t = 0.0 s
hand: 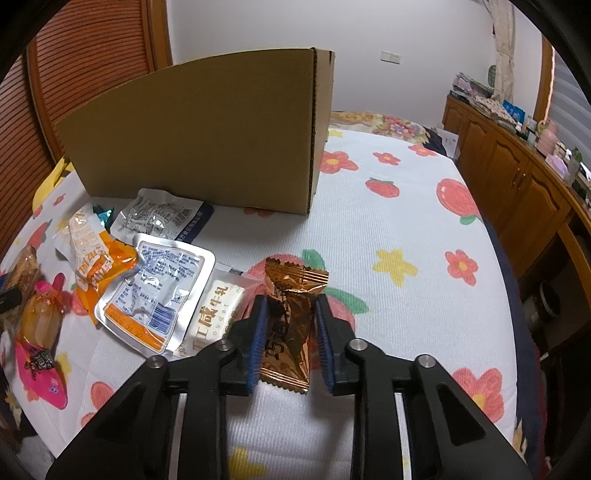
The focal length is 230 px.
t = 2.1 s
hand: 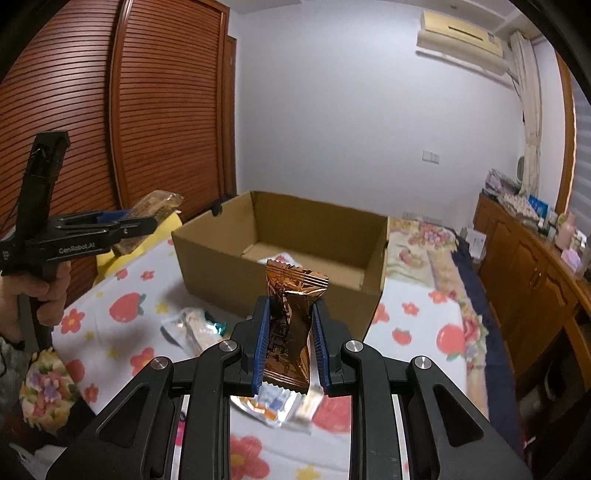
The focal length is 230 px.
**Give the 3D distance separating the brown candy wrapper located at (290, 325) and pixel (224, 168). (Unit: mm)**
roughly 1396 mm

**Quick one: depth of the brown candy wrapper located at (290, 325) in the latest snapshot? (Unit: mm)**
About 110 mm from the camera.

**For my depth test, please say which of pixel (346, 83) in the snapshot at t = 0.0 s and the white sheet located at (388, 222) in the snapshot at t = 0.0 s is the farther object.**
Probably pixel (346, 83) in the snapshot at t = 0.0 s.

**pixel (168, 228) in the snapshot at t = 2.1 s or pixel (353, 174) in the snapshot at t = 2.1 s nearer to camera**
The closer one is pixel (168, 228) in the snapshot at t = 2.1 s.

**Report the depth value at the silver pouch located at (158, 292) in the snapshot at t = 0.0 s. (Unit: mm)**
I'd say 119 mm.

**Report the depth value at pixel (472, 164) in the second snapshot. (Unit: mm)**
Maybe 1469 mm.

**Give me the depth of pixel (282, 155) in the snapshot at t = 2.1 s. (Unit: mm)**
About 2132 mm from the camera.

